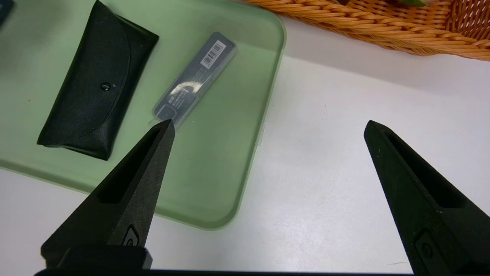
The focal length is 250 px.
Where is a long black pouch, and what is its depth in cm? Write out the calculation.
Pixel: (80, 128)
Endpoints: (72, 149), (126, 20)
Apparent span = sqrt((126 - 72)^2 + (149 - 20)^2) = 140 px
Real span: about 16.2 cm
Distance from the camera = focal length * real span / apparent span = 250 * 16.2 / 140 = 28.9 cm
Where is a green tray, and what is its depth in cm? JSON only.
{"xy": [216, 137], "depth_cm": 30.2}
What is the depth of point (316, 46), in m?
0.306
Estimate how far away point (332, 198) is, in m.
0.296
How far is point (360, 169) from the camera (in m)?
0.297
